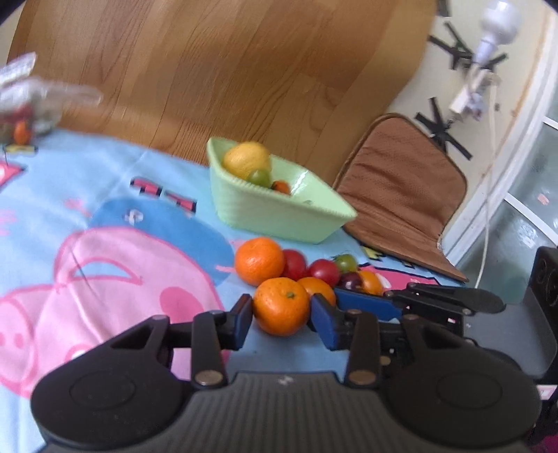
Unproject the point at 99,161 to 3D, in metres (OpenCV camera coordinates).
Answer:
(-0.216, -0.090, 0.236)

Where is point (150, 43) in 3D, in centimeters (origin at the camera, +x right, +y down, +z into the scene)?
(-20.4, -29.6, 26.6)

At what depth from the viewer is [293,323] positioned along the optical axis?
0.463ft

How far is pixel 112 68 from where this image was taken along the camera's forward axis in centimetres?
27.3

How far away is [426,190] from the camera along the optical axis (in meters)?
0.516

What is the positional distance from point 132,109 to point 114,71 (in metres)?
0.079

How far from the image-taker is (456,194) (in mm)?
557

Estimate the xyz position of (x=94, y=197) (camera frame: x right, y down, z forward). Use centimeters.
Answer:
(-17.3, -3.8, 18.7)

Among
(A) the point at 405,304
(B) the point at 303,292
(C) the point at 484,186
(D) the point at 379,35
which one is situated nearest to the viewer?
(B) the point at 303,292

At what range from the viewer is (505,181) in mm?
498

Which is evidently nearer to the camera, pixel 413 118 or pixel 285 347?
pixel 285 347

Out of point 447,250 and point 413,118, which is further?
point 447,250

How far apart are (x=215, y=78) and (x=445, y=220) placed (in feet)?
2.062

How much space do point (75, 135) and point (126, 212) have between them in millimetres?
214

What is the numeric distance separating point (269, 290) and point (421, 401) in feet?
0.357

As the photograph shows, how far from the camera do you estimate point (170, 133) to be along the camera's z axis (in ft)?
1.188

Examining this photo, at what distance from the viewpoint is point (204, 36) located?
28.1 cm

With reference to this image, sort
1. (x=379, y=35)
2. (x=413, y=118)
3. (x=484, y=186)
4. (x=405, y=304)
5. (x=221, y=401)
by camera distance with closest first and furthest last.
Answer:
(x=221, y=401) < (x=405, y=304) < (x=379, y=35) < (x=413, y=118) < (x=484, y=186)

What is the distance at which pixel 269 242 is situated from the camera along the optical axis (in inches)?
7.76

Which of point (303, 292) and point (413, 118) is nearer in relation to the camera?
point (303, 292)

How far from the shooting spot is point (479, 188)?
22.46 inches

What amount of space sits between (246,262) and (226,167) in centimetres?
15.3

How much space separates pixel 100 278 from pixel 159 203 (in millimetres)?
112
